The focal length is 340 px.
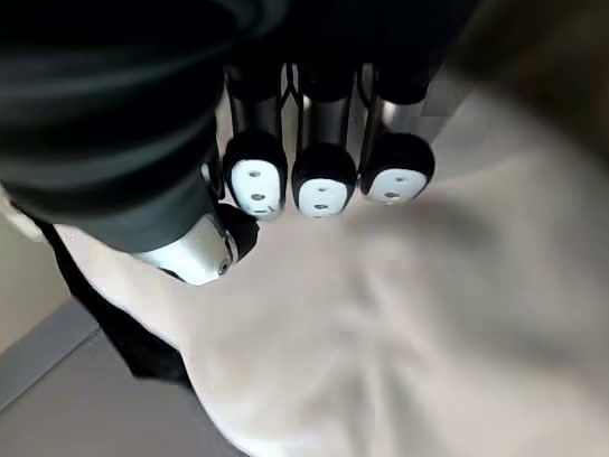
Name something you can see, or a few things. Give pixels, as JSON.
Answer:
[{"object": "duvet", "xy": [427, 344]}]

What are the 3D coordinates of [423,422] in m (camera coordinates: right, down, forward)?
(0.064, 0.104, 0.176)

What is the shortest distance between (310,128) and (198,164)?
0.142 ft

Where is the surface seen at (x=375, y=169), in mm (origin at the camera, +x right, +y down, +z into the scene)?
(19, -16, 95)

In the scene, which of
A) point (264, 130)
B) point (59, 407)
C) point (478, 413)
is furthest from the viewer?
point (59, 407)

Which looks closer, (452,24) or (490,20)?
(452,24)

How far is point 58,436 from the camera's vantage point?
0.913 m

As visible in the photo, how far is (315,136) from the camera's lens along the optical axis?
10.1cm

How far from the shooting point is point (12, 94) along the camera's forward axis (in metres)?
0.041

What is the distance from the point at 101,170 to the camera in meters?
0.053

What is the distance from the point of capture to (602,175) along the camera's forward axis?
6.30 inches

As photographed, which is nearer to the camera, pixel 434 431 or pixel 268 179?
pixel 268 179

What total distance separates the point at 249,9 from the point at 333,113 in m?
0.043

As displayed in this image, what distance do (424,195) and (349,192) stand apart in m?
0.098

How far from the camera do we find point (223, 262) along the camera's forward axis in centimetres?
10.2

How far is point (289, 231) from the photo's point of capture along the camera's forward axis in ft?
0.705

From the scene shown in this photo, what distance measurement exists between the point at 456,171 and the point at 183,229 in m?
0.150

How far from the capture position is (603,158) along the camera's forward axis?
0.162 m
